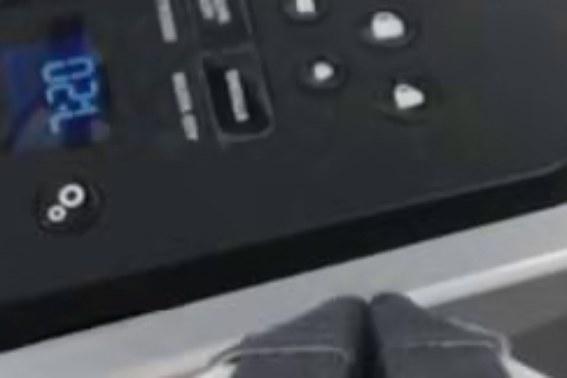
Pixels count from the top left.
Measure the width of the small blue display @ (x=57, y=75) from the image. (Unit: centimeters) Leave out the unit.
1.7

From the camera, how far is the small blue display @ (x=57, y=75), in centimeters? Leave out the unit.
25.8

